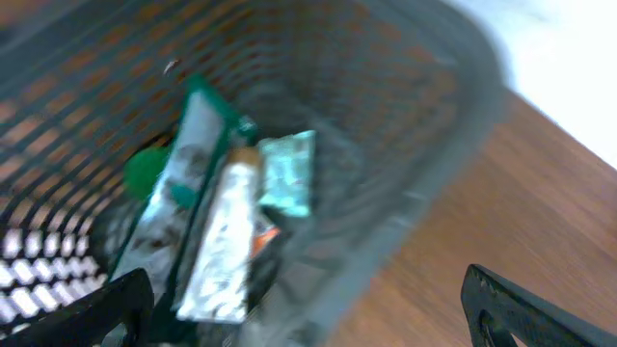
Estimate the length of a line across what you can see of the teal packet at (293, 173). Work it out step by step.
Physical span ≈ 6.8 cm
Edges: (263, 172), (312, 174)
Apparent span = √((312 - 263)² + (174 - 172)²) = 49 px
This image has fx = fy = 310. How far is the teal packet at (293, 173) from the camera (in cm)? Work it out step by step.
Depth = focal length × physical span / apparent span = 310 × 6.8 / 49 = 43.0 cm
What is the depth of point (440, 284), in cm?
46.2
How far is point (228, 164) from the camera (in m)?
0.405
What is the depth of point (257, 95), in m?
0.486
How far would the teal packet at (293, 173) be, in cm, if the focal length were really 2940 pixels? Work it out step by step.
Depth = focal length × physical span / apparent span = 2940 × 6.8 / 49 = 408.0 cm
